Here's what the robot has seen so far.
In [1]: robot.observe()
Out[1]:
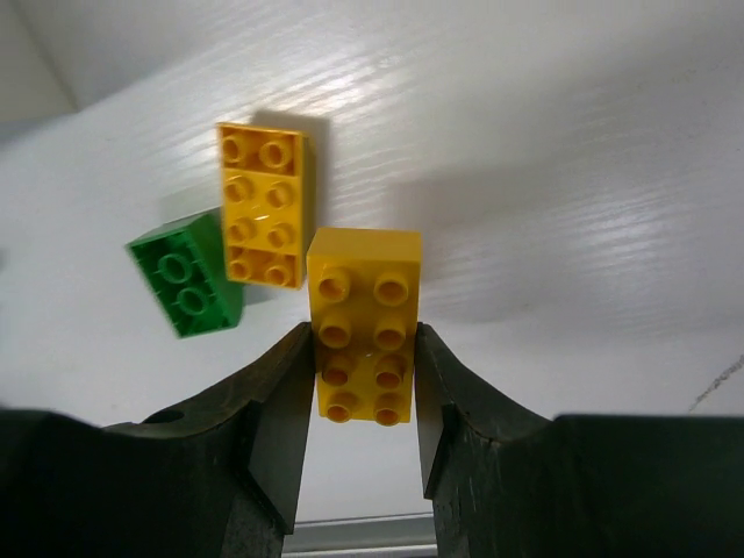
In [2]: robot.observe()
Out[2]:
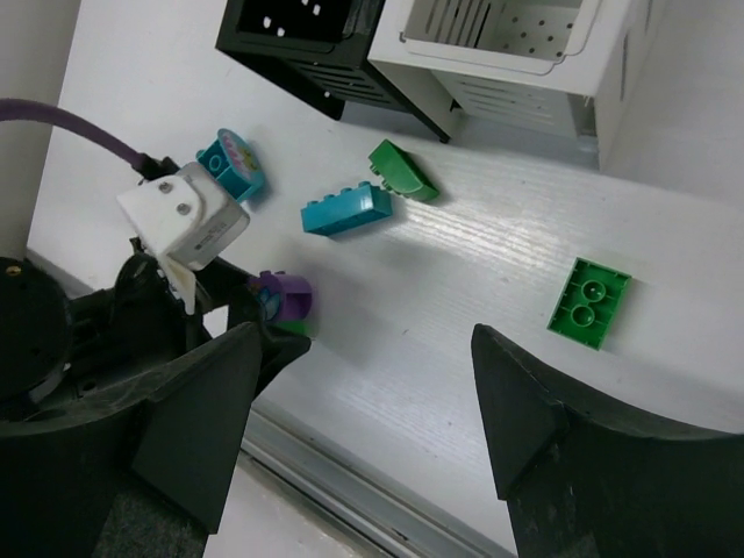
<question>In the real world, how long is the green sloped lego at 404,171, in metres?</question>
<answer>0.051 m</answer>
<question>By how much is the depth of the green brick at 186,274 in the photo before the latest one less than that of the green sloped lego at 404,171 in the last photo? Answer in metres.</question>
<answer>0.124 m</answer>
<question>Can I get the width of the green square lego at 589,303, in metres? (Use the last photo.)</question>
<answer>0.031 m</answer>
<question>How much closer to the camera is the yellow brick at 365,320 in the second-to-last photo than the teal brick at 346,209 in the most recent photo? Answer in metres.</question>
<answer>0.205 m</answer>
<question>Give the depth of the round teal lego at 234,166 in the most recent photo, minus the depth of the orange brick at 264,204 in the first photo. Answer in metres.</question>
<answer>0.208 m</answer>
